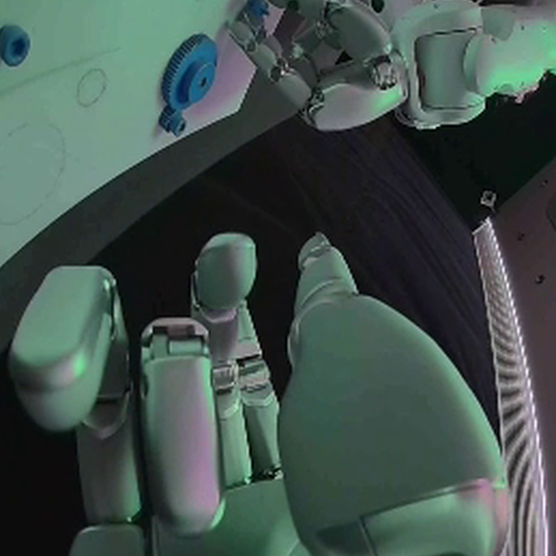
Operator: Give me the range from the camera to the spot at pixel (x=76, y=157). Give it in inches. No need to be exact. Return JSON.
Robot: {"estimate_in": 7}
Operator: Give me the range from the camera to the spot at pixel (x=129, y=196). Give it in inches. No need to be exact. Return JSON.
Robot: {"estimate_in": 12}
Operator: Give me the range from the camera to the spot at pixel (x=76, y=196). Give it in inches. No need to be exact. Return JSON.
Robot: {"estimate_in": 8}
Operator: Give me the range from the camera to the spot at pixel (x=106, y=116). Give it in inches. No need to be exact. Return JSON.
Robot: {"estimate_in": 7}
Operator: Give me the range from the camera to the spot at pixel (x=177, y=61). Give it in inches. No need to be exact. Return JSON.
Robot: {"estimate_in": 8}
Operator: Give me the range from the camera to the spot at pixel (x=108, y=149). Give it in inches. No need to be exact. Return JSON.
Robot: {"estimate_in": 8}
